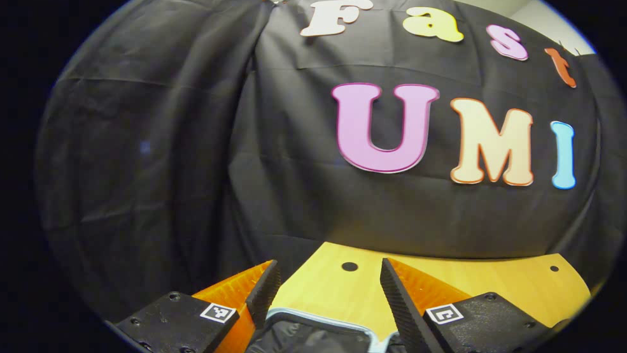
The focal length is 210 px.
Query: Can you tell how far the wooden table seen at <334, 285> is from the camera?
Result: 19.1 in
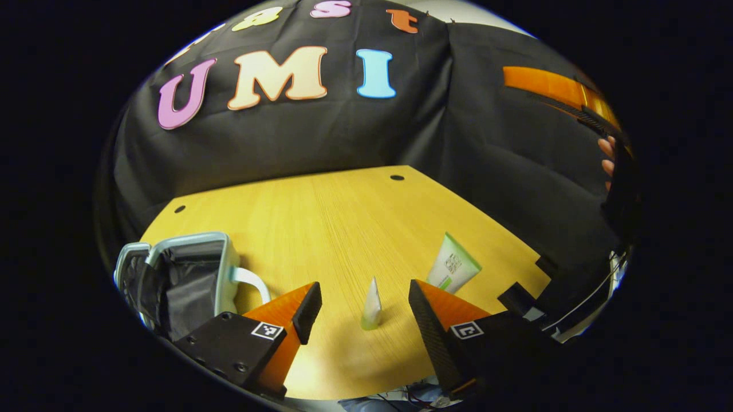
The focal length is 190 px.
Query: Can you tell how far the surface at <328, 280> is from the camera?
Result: 10.5 in
